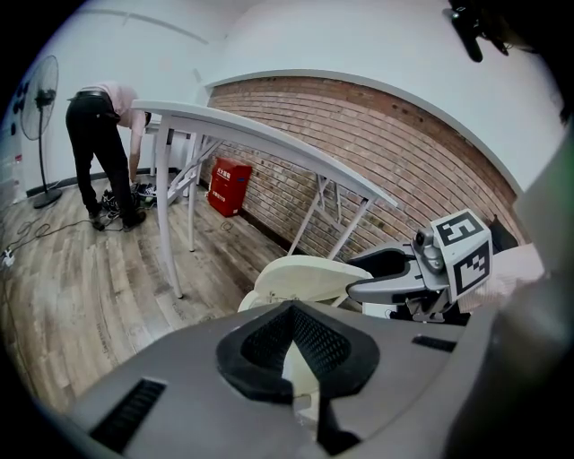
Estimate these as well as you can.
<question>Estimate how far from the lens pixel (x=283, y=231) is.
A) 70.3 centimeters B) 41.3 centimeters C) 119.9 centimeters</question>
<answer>C</answer>
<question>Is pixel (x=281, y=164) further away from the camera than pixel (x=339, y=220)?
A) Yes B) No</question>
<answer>A</answer>
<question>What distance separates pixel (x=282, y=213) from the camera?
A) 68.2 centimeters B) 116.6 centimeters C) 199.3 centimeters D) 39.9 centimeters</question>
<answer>B</answer>
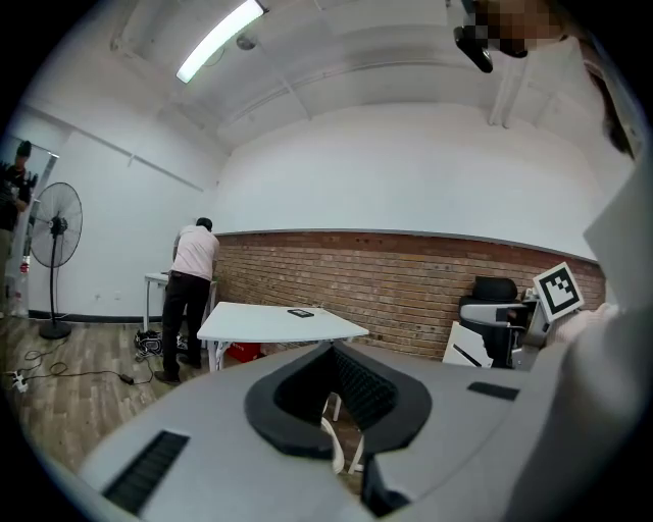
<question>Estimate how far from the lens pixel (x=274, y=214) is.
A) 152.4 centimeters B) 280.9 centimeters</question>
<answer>A</answer>
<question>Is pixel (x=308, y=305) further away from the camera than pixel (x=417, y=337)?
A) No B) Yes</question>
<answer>B</answer>
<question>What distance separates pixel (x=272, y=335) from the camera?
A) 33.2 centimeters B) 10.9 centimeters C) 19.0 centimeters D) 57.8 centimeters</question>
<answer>D</answer>
